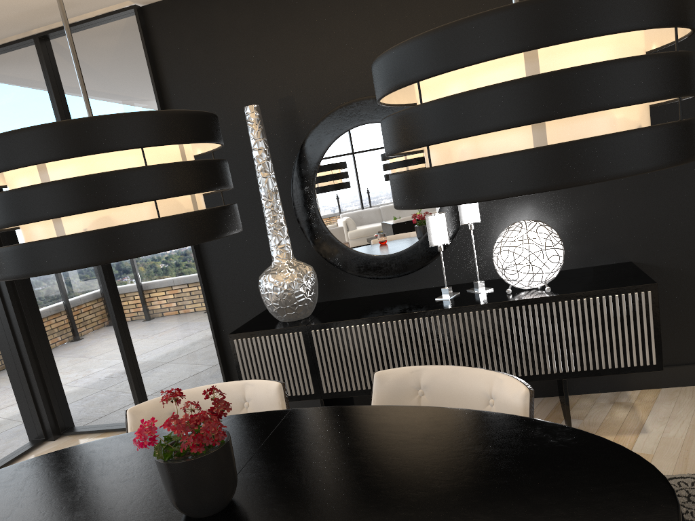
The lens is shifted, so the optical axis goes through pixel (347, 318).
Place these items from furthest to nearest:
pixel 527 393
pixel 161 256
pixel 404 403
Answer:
pixel 161 256
pixel 404 403
pixel 527 393

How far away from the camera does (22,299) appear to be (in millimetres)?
4365

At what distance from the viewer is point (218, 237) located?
124 cm

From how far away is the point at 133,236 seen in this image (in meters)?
1.12

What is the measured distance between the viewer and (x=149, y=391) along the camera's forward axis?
4.35m

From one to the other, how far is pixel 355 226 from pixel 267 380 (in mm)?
1624

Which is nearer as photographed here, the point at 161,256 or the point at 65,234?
the point at 65,234

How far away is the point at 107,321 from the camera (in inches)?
169

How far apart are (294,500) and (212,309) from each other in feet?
9.11

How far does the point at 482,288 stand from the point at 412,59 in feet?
8.22

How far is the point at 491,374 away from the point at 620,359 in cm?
132

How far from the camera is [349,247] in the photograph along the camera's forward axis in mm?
3713

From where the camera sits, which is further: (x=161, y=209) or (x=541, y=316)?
(x=541, y=316)

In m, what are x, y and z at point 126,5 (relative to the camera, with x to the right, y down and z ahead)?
(-1.33, -1.88, 3.61)

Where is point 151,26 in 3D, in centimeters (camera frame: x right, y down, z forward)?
(-120, -178, 367)

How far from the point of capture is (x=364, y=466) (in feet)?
5.08

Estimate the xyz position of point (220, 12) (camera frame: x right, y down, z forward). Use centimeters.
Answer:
(-75, -181, 355)

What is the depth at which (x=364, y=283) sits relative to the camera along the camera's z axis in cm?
377

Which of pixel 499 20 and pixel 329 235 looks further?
pixel 329 235

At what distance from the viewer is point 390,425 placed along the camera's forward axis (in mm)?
1767

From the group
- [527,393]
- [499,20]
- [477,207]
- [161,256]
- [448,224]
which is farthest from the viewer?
[161,256]

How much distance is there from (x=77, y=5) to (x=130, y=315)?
1.95 metres

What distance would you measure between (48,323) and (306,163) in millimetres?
2316
